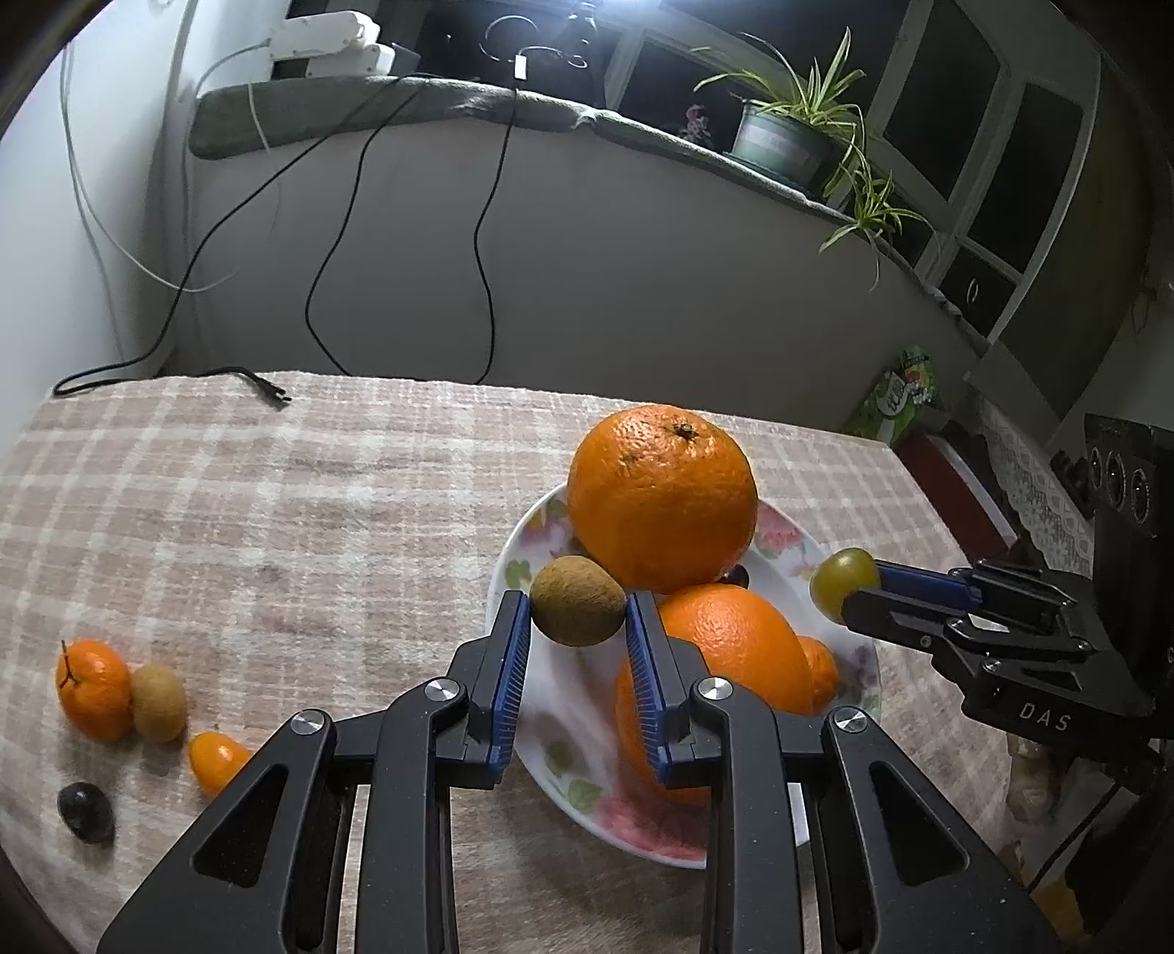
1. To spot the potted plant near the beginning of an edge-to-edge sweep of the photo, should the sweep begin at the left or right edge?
Right
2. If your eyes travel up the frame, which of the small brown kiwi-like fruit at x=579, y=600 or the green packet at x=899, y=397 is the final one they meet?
The green packet
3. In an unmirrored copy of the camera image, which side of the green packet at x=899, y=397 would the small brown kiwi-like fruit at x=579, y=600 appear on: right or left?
Left
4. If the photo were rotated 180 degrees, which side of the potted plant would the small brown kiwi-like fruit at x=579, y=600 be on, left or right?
Right
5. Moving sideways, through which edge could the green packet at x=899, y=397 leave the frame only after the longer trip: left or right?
Left
